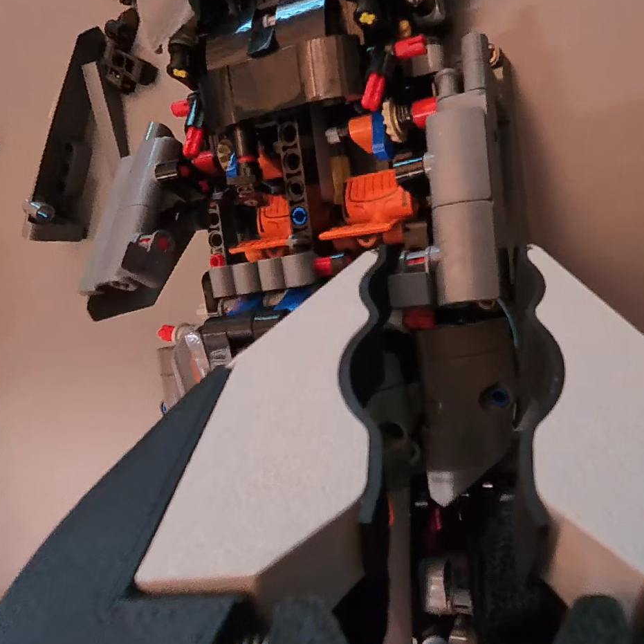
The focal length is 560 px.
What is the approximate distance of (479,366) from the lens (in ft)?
0.436

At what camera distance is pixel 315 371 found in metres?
0.095

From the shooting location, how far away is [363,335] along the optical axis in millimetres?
102

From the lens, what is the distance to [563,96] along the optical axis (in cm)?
15.5

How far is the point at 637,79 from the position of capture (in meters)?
0.142
